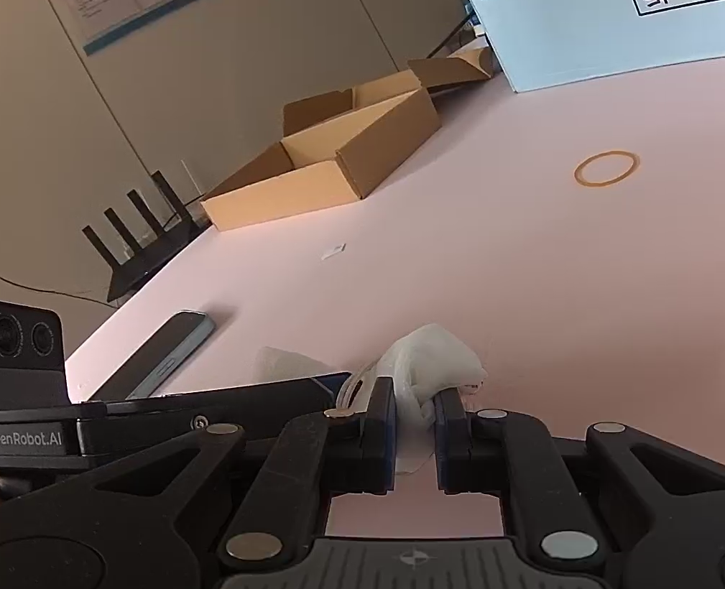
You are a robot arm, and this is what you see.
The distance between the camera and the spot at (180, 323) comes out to 17.1 inches.
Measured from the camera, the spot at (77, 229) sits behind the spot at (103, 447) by 52.5 inches.
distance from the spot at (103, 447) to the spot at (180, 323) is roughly 11.4 inches
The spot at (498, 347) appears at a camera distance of 9.0 inches.
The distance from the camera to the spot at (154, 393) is 14.7 inches.
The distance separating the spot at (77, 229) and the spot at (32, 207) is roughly 6.5 inches.
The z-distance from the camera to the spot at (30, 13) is 51.1 inches.
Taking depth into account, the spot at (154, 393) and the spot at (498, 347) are 10.4 inches apart.
